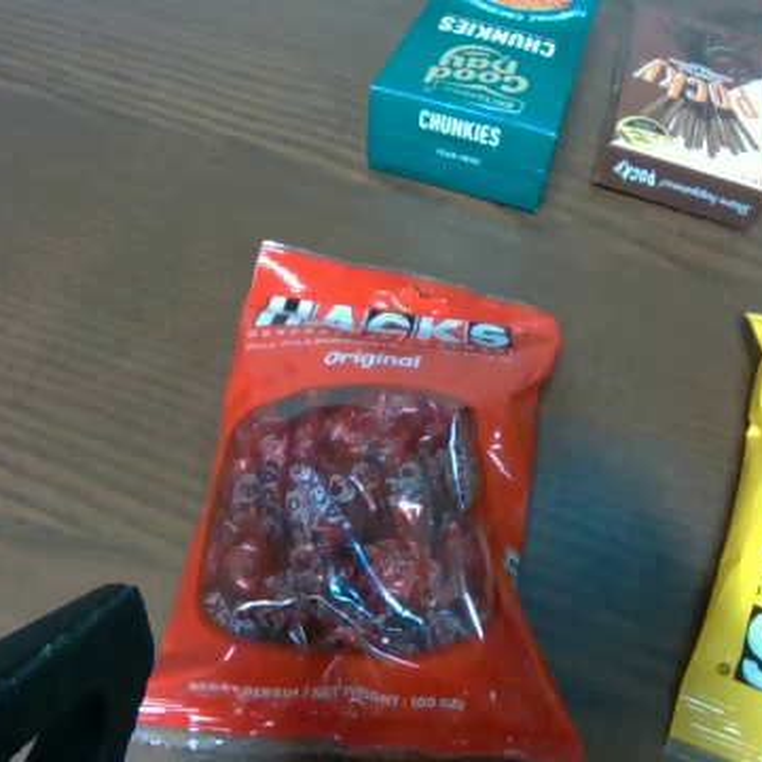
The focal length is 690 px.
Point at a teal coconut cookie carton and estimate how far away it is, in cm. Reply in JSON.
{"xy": [468, 94], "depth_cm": 27.9}
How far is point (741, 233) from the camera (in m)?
0.318
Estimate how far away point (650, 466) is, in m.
0.237
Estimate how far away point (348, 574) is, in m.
0.170
